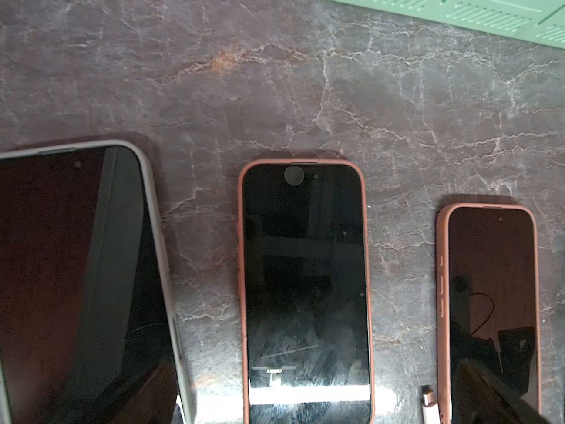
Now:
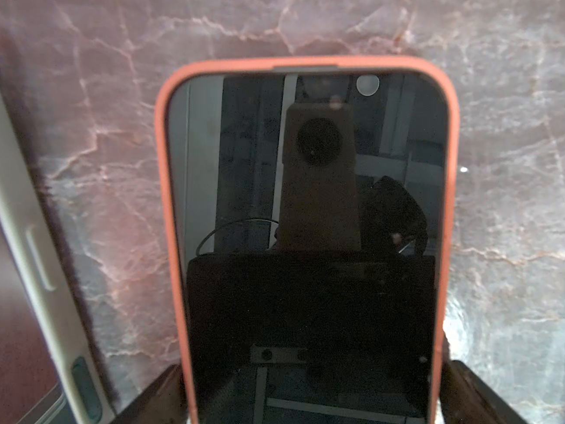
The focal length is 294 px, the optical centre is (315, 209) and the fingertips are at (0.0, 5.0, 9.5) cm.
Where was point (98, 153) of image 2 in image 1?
[196, 199]
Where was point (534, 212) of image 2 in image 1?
[401, 225]
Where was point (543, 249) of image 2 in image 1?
[408, 242]
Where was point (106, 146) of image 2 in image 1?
[200, 196]
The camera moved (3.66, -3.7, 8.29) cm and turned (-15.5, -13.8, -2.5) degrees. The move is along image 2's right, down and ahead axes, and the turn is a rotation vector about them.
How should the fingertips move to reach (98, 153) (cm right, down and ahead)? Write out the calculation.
In image 1: (196, 199)
Lens distortion: small
Without the rotation = (196, 199) rotated by (15.5, 13.8, 2.5) degrees = (271, 116)
Shift in x = 271 - 98 = 173 px
Pixels from centre = 271 - 315 = -44 px
Depth = (focal length * move right - pixels from centre * move ahead) / shift = (294 * 3.66 - (-44) * 8.29) / 173 = (1076.04 - (-364.76)) / 173 = 1440.8 / 173 = 8.3 cm
Right of the camera = (x - centre x) * depth / focal length = (98 - 315) * 8.3 / 294 = -6.1 cm
Down from the camera = (y - centre y) * depth / focal length = (153 - 209) * 8.3 / 294 = -1.6 cm
Offset = (right, down, depth) - fingertips = (-6.1, -1.6, 8.3) - (0.0, 5.0, 9.5) = (-6.1, -6.6, -1.2) cm
Between the fingers? no
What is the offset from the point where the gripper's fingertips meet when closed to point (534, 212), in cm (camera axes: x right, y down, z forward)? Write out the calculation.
In image 1: (401, 225)
Lens distortion: small
Without the rotation = (401, 225) rotated by (15.5, 13.8, 2.5) degrees = (490, 147)
Shift in y = 147 - 212 = -65 px
Pixels from centre = 147 - 209 = -62 px
Depth = (focal length * move down - pixels from centre * move ahead) / shift = (294 * (-3.7) - (-62) * 8.29) / (-65) = (-1087.8 - (-513.98)) / (-65) = -573.82 / (-65) = 8.8 cm
Right of the camera = (x - centre x) * depth / focal length = (534 - 315) * 8.8 / 294 = 6.6 cm
Down from the camera = (y - centre y) * depth / focal length = (212 - 209) * 8.8 / 294 = 0.1 cm
Offset = (right, down, depth) - fingertips = (6.6, 0.1, 8.8) - (0.0, 5.0, 9.5) = (6.6, -4.9, -0.7) cm
Between the fingers? no
